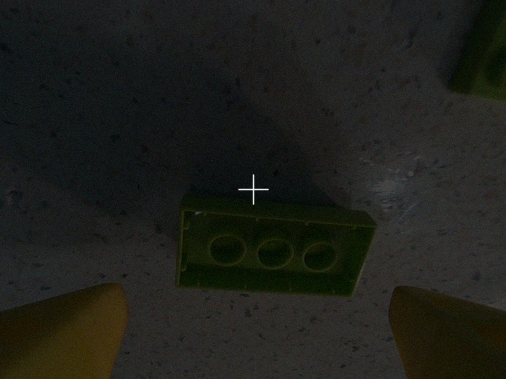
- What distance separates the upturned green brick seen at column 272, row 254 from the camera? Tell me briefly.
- Depth: 10.8cm.
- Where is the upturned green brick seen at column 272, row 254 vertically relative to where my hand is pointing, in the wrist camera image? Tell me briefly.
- About 0.3cm up.
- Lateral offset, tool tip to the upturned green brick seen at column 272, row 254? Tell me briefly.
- Roughly 0.5cm to the right.
